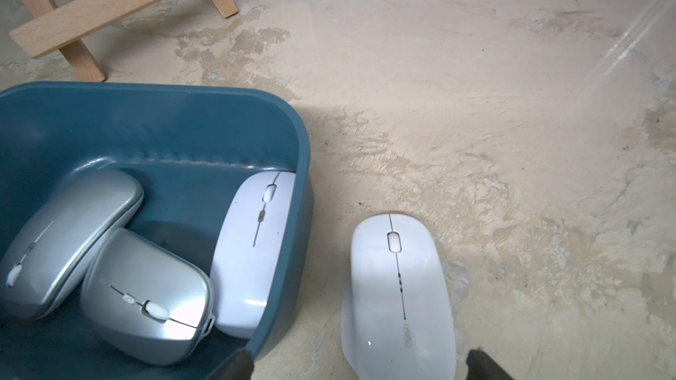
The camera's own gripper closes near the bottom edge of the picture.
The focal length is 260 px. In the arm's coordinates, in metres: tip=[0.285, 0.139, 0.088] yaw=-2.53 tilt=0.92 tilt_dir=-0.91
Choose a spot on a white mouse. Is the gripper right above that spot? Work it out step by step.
White mouse: at (255, 220)
Spot straight below the gripper: (365, 363)
Offset right in the image: about -0.074 m
Offset up in the image: about 0.080 m
Image right, in the arm's axes = (cos(yaw), sin(yaw)) = (cos(-2.53), sin(-2.53)) = (-0.819, -0.574)
Image up, in the arm's axes = (-sin(yaw), cos(yaw)) = (0.574, -0.819)
Move = offset right * image right + offset up * image up = -0.074 * (-0.819, -0.574) + 0.080 * (0.574, -0.819) = (0.107, -0.023) m
Goal = tip + move = (0.285, 0.139) + (0.107, -0.023) = (0.392, 0.116) m
Length of the move = sqrt(0.107^2 + (-0.023)^2) = 0.109 m
Lined up (within 0.02 m)? 0.109 >= 0.02, so no
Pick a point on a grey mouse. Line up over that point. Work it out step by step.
Grey mouse: at (147, 295)
Spot straight below the gripper: (365, 363)
Offset right in the image: about -0.133 m
Offset up in the image: about 0.033 m
Image right, in the arm's axes = (cos(yaw), sin(yaw)) = (cos(-2.53), sin(-2.53)) = (-0.819, -0.574)
Image up, in the arm's axes = (-sin(yaw), cos(yaw)) = (0.574, -0.819)
Move = offset right * image right + offset up * image up = -0.133 * (-0.819, -0.574) + 0.033 * (0.574, -0.819) = (0.128, 0.049) m
Goal = tip + move = (0.285, 0.139) + (0.128, 0.049) = (0.413, 0.188) m
Length of the move = sqrt(0.128^2 + 0.049^2) = 0.137 m
Lined up before moving (within 0.02 m)? 0.137 >= 0.02, so no
